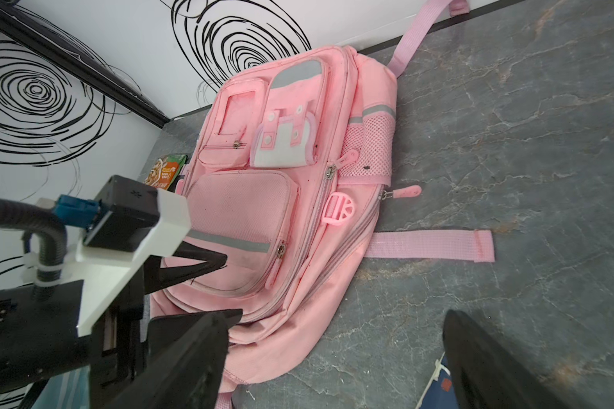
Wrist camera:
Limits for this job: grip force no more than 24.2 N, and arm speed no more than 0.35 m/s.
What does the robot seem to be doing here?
It seems to be handling a pink backpack, perhaps to pack or unpack it.
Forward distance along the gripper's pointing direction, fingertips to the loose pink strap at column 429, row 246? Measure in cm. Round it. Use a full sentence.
The loose pink strap at column 429, row 246 lies ahead of the gripper tips, along the gripper axis, by 14 centimeters.
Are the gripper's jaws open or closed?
Open
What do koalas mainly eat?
Eucalyptus leaves
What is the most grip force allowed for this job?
24.2 N
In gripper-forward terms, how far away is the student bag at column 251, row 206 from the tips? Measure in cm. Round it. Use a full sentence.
The fingertips would draw level with the student bag at column 251, row 206 after a forward move of 21 centimeters.
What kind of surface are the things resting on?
A grey, marble-patterned surface
